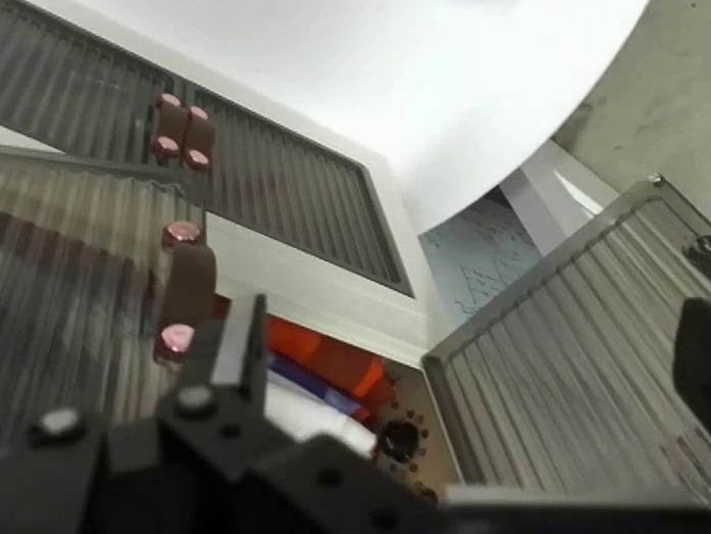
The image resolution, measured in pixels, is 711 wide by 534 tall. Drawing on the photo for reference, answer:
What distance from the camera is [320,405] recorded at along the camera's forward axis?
49.6cm

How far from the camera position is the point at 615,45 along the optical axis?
2.459 feet

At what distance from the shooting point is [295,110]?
74.6cm

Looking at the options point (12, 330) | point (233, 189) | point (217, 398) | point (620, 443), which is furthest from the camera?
point (233, 189)

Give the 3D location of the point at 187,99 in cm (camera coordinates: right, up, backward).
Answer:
(-14.7, 14.6, -64.4)

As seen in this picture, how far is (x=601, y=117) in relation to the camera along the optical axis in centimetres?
171.6

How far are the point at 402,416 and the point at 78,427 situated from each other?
0.434m

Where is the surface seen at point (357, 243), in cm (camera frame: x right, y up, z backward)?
(0.1, 1.9, -58.8)

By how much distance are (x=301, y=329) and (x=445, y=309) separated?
12.6 centimetres

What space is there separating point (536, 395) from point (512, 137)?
41.5cm

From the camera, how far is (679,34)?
160.9cm

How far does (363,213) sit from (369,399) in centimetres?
17.7

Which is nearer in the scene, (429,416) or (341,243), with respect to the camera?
(429,416)

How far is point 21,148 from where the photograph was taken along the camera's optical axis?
1.468ft

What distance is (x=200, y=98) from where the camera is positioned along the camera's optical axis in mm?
659

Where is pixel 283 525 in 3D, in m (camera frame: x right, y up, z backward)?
(-0.009, -0.031, -0.092)

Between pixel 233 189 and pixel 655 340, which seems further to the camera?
pixel 233 189

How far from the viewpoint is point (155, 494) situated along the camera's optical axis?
4.38 inches

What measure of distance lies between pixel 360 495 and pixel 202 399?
0.114 feet

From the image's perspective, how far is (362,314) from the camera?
20.31 inches

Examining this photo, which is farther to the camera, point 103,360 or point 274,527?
point 103,360

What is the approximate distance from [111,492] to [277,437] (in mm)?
24

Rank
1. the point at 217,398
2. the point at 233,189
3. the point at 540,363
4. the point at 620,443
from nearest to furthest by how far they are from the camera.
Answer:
the point at 217,398 → the point at 620,443 → the point at 540,363 → the point at 233,189
